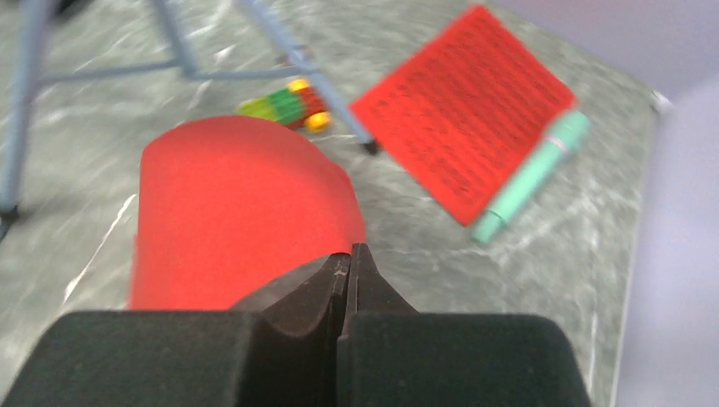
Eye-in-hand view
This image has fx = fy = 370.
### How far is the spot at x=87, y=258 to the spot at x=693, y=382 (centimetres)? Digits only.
65.3

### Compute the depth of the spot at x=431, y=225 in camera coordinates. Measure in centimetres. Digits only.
44.9

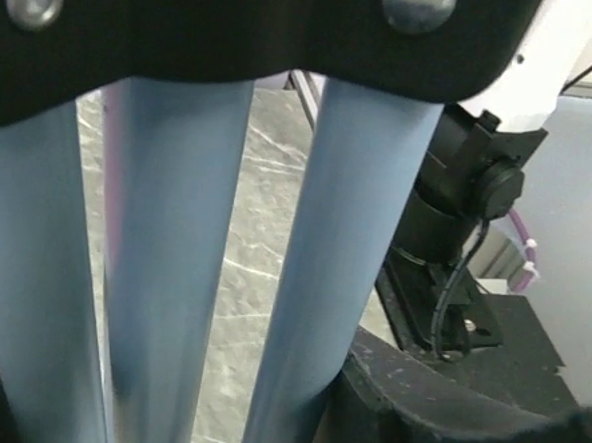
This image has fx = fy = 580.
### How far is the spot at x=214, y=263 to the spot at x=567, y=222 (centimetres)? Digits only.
58.3

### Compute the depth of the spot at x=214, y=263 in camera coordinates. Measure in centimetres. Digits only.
8.4

